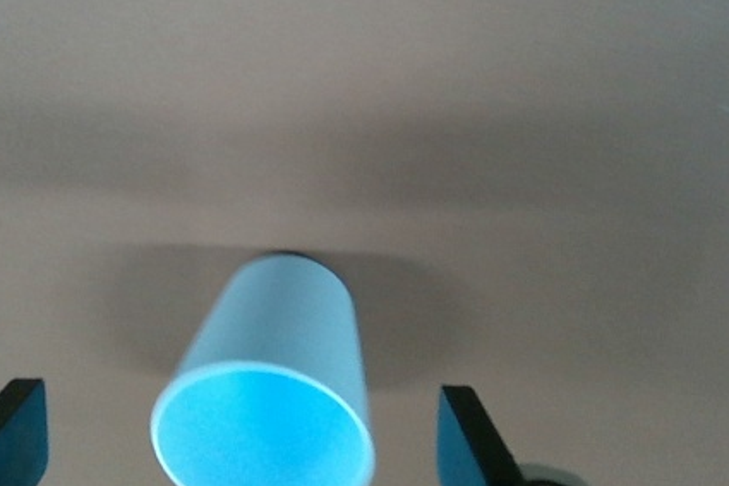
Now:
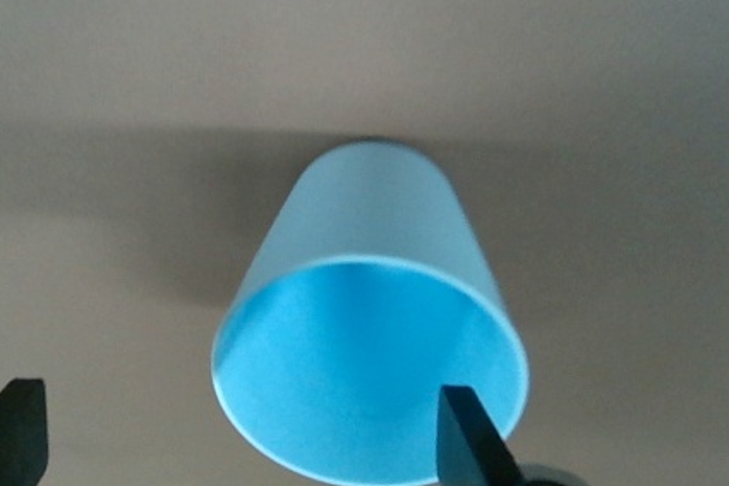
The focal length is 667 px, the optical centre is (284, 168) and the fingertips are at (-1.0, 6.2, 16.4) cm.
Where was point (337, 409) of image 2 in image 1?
[252, 465]
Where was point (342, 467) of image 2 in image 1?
out of view
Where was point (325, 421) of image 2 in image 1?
[241, 477]
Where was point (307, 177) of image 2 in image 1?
[231, 282]
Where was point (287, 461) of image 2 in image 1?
out of view
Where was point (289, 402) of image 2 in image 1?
[214, 462]
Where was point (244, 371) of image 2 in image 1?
[179, 436]
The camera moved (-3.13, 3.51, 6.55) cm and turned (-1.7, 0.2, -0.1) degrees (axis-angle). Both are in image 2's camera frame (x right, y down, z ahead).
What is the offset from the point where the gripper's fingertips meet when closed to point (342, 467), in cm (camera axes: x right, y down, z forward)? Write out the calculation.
In image 1: out of view, so can't triangulate
Estimated depth ≈ 17.2 cm
Right of the camera = (x - centre x) × depth / focal length = (342 - 284) × 17.2 / 667 = 1.5 cm
Down from the camera = (y - centre y) × depth / focal length = (467 - 168) × 17.2 / 667 = 7.7 cm
From the fingertips = (right, down, depth) - fingertips = (1.5, 7.7, 17.2) - (-1.0, 6.2, 16.4) = (2.5, 1.5, 0.8) cm
Would the fingertips close on that exact spot? maybe
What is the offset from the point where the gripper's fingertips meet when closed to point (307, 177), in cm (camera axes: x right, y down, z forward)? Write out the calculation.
In image 1: (231, 282)
Lens distortion: small
Corrected for the turn = (231, 282) rotated by (1.7, -0.2, 0.1) degrees = (229, 262)
Disparity in y = 262 - 177 = 85 px
Pixels from centre = 262 - 168 = 94 px
Depth = (focal length × move down - pixels from centre × move ahead) / disparity = (667 × 3.51 - 94 × 6.55) / 85 = (2341.17 - 615.7) / 85 = 1725.47 / 85 = 20.3 cm
Right of the camera = (x - centre x) × depth / focal length = (307 - 284) × 20.3 / 667 = 0.7 cm
Down from the camera = (y - centre y) × depth / focal length = (177 - 168) × 20.3 / 667 = 0.3 cm
From the fingertips = (right, down, depth) - fingertips = (0.7, 0.3, 20.3) - (-1.0, 6.2, 16.4) = (1.7, -5.9, 3.9) cm
Would the fingertips close on that exact spot? no
